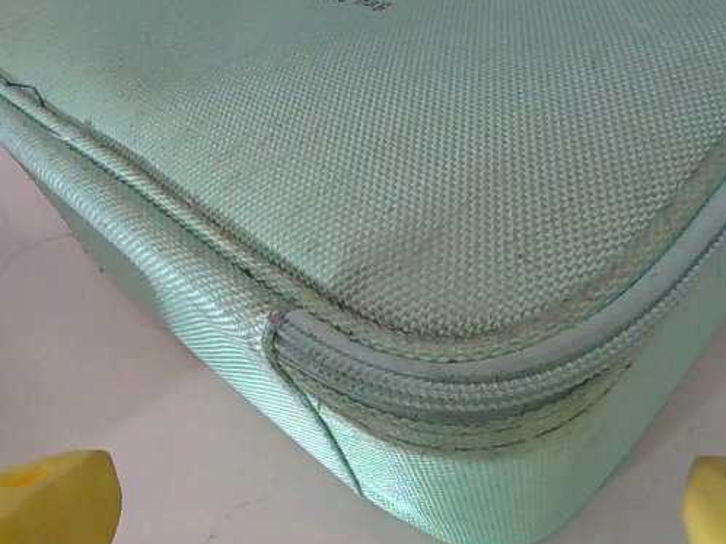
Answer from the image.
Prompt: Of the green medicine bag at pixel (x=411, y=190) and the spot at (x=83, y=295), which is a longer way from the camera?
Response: the spot at (x=83, y=295)

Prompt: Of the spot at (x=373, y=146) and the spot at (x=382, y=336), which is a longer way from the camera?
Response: the spot at (x=373, y=146)

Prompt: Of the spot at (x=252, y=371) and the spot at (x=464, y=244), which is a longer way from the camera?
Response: the spot at (x=252, y=371)

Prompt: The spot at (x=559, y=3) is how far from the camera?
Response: 14.1 centimetres

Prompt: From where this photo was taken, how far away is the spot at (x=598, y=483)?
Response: 13.8 centimetres

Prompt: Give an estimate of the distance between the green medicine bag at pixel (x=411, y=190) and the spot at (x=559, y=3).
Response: 7.4 centimetres

